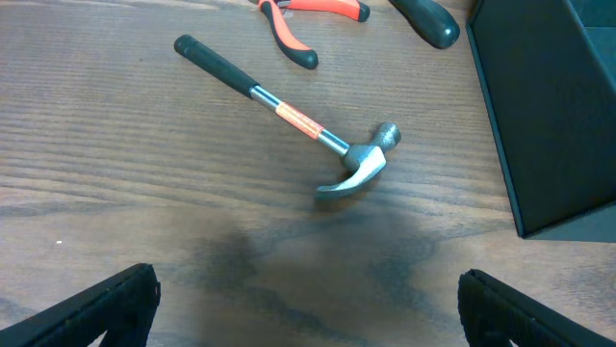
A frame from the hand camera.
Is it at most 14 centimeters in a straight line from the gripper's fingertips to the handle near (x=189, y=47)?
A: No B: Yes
A: No
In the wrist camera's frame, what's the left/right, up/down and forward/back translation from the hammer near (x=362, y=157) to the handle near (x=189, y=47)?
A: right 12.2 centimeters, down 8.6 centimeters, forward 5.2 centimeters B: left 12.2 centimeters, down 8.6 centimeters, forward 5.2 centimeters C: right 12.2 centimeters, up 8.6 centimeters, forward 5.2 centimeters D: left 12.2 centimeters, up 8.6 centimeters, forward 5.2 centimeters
D: left 12.2 centimeters, up 8.6 centimeters, forward 5.2 centimeters
